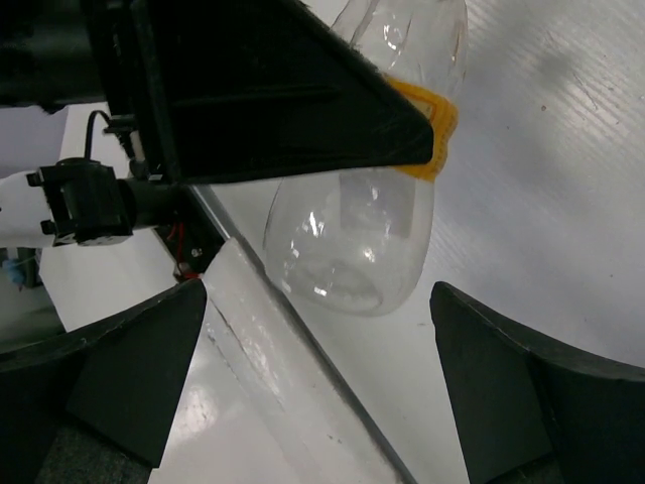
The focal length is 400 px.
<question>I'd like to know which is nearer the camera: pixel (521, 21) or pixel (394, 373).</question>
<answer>Pixel (521, 21).</answer>
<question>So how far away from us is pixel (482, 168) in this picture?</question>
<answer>271 mm.</answer>
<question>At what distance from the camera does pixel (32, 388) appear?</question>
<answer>65 mm.</answer>
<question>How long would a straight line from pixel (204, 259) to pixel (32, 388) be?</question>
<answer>425 mm.</answer>
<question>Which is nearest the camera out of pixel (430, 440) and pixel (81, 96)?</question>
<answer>Pixel (81, 96).</answer>
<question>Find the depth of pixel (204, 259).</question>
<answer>477 mm.</answer>
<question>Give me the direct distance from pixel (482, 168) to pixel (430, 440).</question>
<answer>229 mm.</answer>
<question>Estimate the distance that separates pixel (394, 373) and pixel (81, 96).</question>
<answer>302 mm.</answer>
